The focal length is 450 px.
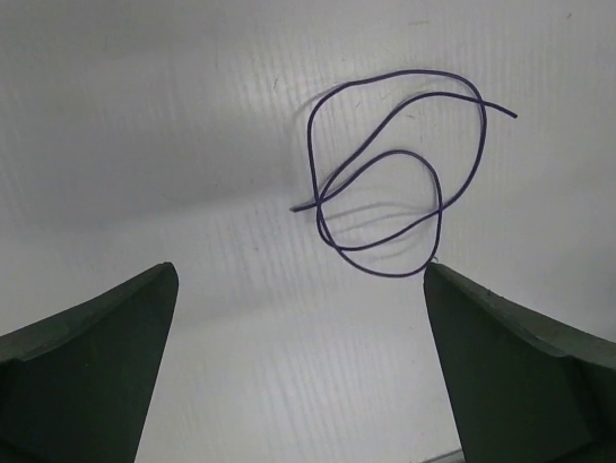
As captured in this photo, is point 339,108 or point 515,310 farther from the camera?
point 339,108

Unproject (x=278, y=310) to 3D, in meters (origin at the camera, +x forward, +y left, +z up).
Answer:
(0.232, 0.017, -0.042)

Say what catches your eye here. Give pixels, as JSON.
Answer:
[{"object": "cable", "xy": [440, 193]}]

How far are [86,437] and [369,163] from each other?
0.17m

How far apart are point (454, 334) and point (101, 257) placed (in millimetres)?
160

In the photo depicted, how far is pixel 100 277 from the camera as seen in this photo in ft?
0.68

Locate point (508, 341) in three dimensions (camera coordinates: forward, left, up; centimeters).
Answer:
(9.0, -4.0, -2.2)

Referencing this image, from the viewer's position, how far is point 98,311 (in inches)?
3.88

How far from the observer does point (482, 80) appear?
0.22 meters

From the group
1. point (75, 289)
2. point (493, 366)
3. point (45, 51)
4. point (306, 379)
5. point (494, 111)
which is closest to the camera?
point (493, 366)

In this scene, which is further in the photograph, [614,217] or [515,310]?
[614,217]

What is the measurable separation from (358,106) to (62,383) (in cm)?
17.2

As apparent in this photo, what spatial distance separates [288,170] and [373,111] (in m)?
0.05

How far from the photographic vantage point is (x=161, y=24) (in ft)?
0.60

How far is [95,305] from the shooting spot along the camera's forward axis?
10.4 cm

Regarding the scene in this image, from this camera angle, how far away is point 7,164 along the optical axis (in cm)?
18.3

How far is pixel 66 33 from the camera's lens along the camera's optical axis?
17.4 cm

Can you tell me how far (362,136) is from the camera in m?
0.22
